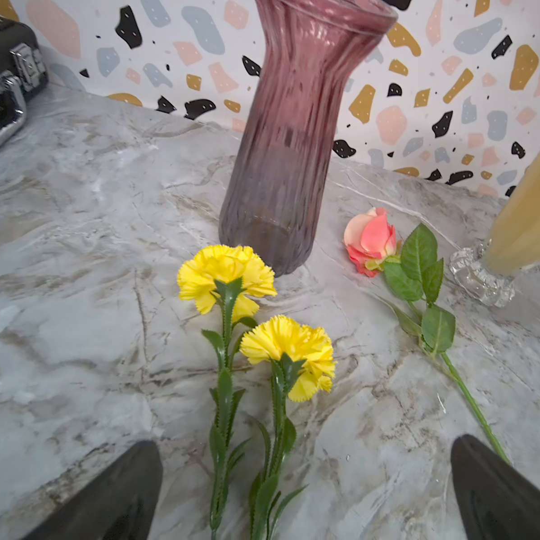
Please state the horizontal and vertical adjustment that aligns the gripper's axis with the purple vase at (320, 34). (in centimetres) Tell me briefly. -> Go 0.9 cm right and 12.9 cm up.
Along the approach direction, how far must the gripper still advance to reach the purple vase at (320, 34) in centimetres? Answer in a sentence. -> The axial distance from the jaws to the purple vase at (320, 34) is 16.0 cm.
